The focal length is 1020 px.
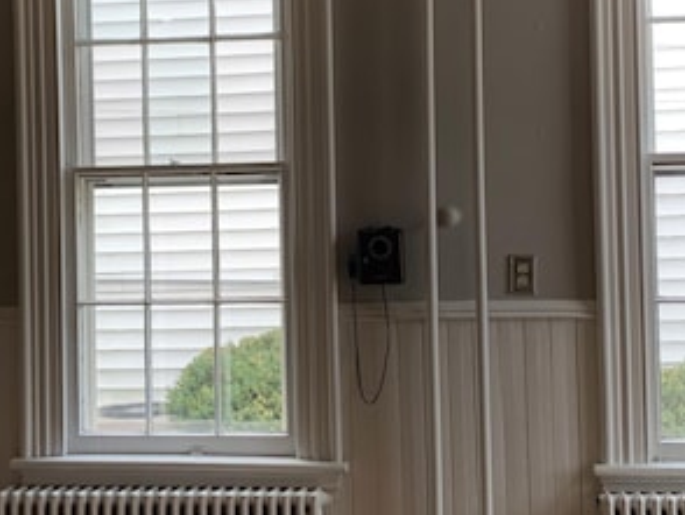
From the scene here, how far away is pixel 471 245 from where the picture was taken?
3.00m

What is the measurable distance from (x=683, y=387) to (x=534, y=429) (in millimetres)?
446

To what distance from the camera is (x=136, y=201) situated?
3107 millimetres

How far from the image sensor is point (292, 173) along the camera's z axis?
3.02 metres

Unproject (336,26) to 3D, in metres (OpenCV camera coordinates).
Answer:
(-0.02, -0.68, 2.98)

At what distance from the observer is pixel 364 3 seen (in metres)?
2.98

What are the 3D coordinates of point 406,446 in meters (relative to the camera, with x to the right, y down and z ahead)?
(0.18, 0.55, 3.04)

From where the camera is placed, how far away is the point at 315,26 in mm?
2963

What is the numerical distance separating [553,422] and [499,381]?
19 centimetres

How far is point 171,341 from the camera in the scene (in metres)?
3.12

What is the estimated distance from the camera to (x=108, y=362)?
10.3 feet

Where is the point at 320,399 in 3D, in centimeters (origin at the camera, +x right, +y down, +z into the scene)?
(-7, 41, 302)

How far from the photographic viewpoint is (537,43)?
2.97 meters

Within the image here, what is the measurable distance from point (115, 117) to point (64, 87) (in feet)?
0.59

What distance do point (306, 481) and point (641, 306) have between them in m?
1.09

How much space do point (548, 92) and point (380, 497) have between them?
1.28 metres

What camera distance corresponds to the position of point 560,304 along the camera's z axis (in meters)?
3.00

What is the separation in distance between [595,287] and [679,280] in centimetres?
25
